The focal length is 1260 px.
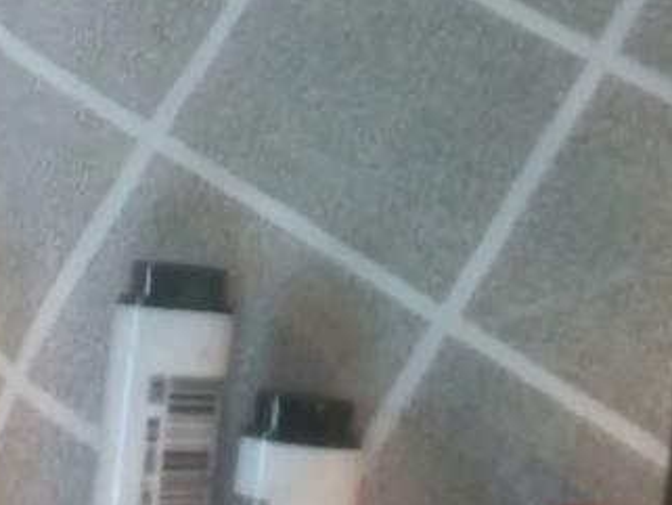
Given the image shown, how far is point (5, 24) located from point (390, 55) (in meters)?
0.058

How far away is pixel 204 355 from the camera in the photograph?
15.9cm

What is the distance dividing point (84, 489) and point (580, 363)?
69mm

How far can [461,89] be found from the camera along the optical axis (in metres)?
0.165

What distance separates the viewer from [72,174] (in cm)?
18.0

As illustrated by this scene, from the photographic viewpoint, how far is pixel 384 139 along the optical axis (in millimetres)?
167

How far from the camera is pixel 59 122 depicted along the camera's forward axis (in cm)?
18.1

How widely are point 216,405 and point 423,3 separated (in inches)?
2.33

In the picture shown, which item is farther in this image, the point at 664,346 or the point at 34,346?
the point at 34,346

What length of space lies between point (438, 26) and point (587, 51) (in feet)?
0.065

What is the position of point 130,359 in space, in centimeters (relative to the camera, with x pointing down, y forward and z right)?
(1.3, 15.9, -2.6)

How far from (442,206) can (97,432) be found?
56 mm

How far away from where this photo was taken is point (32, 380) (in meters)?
0.178

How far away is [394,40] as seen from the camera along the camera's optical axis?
0.551ft

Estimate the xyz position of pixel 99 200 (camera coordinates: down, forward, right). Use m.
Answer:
(-0.007, 0.178, -0.033)

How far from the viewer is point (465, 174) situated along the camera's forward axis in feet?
0.536

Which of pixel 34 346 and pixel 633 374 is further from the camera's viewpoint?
pixel 34 346

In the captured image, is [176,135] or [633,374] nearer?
[633,374]

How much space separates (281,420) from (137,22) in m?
0.062

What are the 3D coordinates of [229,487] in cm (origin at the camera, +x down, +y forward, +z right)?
(3.0, 16.2, -1.4)

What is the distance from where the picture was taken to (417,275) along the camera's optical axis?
6.47 inches
